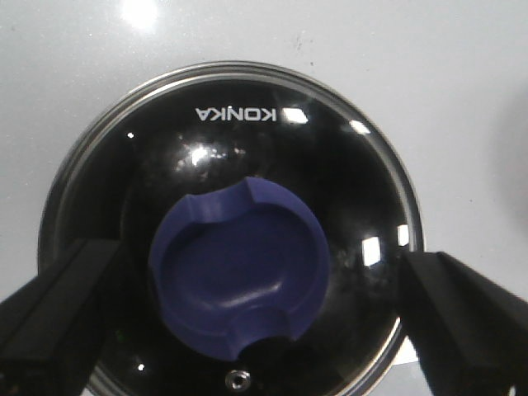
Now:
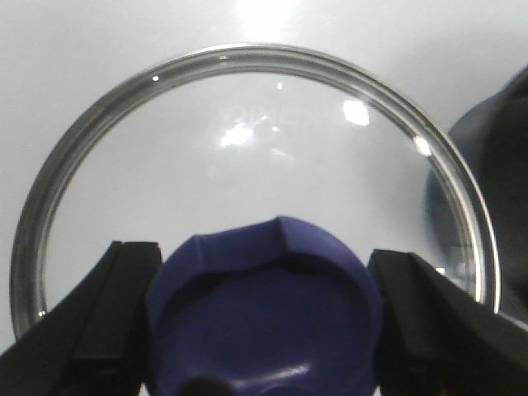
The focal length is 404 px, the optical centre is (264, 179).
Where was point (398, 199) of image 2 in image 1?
hidden
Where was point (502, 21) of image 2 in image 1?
[170, 46]
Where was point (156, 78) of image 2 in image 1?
moved
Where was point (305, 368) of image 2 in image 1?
moved
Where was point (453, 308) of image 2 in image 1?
on the gripper
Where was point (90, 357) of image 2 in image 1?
on the gripper
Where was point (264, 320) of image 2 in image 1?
moved
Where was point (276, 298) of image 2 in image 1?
moved
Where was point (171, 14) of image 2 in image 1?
out of view
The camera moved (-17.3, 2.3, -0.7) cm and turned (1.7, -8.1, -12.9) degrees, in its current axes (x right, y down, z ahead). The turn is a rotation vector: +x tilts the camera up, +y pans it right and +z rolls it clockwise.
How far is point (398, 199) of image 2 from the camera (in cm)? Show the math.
Same point in image 1: hidden, so can't triangulate
Depth ≈ 28.7 cm
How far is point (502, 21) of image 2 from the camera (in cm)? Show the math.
Same point in image 1: (170, 46)
Lens distortion: small
Corrected for the turn = (170, 46) rotated by (-1.7, 8.1, 12.9) degrees = (258, 50)
Shift in x = 258 - 502 = -244 px
Pixels from centre = 258 - 264 = -6 px
Depth = (focal length × move right - pixels from centre × move ahead) / shift = (404 × (-17.3) - (-6) × (-0.7)) / (-244) = (-6989.2 - 4.2) / (-244) = -6993.4 / (-244) = 28.7 cm
